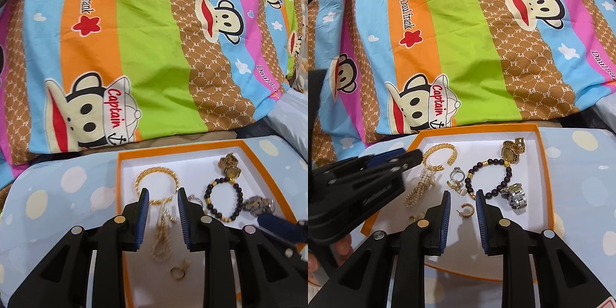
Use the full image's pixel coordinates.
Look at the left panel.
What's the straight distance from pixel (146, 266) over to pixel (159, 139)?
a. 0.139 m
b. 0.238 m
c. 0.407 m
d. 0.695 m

b

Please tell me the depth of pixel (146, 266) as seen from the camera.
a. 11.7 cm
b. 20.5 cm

a

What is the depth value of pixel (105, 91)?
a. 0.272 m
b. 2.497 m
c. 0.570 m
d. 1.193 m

a

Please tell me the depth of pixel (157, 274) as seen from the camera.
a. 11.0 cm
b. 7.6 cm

a

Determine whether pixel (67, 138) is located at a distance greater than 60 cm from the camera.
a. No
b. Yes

a

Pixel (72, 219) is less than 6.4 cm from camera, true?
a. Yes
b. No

b

